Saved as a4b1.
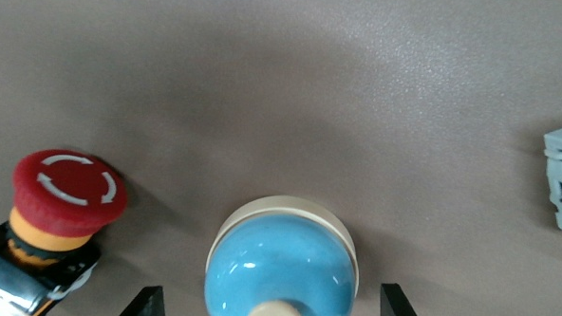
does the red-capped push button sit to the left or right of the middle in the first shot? left
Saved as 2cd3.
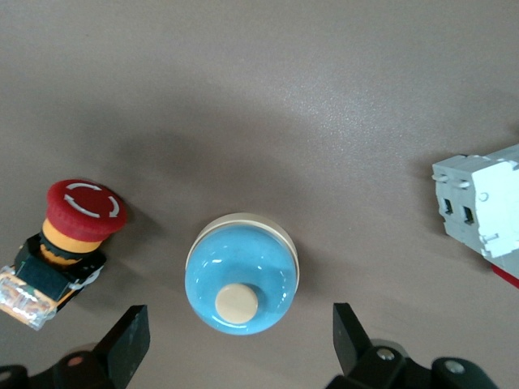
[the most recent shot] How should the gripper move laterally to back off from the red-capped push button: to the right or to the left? right
